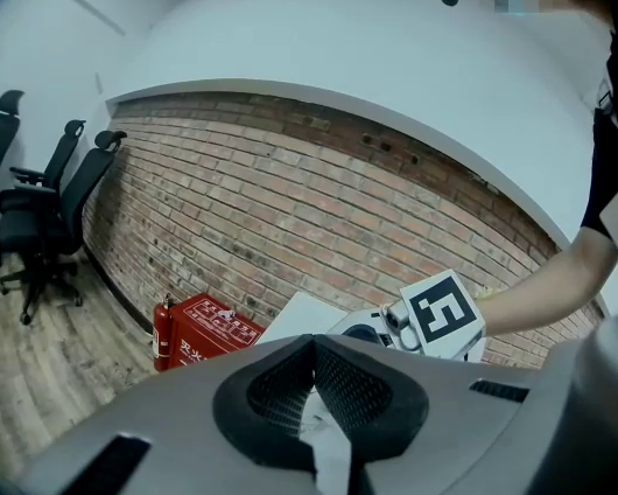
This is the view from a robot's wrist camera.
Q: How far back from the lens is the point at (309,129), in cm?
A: 62.5 cm
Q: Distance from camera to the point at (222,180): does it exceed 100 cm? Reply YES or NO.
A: NO
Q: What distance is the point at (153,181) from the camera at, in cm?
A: 77.1 cm
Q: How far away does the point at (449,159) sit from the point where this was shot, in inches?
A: 21.2 in
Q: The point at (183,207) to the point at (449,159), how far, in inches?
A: 46.3 in
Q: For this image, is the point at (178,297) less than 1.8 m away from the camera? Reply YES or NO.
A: YES
